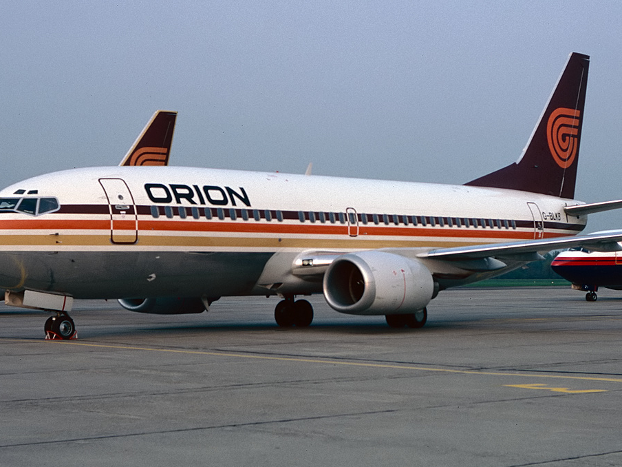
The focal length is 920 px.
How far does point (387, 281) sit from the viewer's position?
18.7 m

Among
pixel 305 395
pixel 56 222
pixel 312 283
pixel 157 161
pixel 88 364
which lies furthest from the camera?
pixel 157 161

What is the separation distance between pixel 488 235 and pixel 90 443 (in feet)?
61.0

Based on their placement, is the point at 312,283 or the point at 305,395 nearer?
the point at 305,395

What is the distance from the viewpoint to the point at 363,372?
471 inches

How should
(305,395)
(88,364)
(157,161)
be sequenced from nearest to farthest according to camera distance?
(305,395) → (88,364) → (157,161)

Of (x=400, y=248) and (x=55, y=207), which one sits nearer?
(x=55, y=207)

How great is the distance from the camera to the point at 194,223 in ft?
61.8

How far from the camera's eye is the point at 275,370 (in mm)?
12354

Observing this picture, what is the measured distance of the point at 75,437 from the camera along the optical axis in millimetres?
7410

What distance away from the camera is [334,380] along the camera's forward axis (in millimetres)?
11156

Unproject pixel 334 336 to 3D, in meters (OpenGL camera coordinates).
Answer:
(0.47, -2.09, -18.63)

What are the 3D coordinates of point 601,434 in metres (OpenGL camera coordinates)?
(2.32, -1.61, -7.27)

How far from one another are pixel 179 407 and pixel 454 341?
8.88 meters

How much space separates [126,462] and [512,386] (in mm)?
5394

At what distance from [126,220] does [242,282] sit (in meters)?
3.25

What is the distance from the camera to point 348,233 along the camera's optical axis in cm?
2163

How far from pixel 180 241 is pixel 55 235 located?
2526 mm

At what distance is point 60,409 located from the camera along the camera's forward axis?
8.96 meters

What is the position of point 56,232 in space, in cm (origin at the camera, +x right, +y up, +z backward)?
(-473, 2, -1718)

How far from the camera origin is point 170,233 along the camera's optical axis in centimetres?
1840

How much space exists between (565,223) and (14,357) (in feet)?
56.3

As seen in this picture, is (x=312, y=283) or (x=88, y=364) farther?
(x=312, y=283)
